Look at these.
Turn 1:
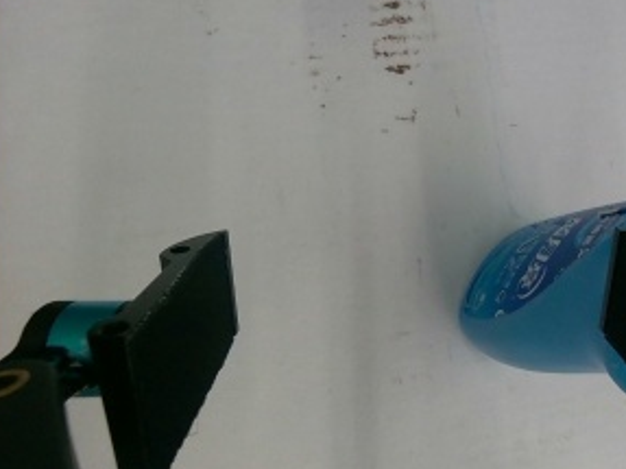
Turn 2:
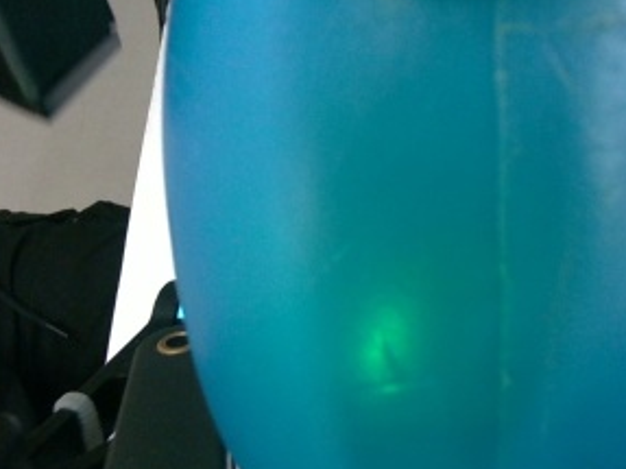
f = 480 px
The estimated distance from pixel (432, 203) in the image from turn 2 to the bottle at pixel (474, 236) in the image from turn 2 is 0.005 meters.
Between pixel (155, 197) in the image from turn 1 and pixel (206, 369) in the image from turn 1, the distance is 0.212 meters.
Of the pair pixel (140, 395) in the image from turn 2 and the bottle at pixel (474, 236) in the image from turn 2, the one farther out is pixel (140, 395) in the image from turn 2.
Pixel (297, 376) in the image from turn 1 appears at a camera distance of 0.278 meters.
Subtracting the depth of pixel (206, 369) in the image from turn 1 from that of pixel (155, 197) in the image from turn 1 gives 0.194 meters.
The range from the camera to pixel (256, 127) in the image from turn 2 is 0.050 meters.
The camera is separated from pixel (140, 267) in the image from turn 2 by 0.275 meters.
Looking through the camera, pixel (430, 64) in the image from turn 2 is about 0.045 meters away.
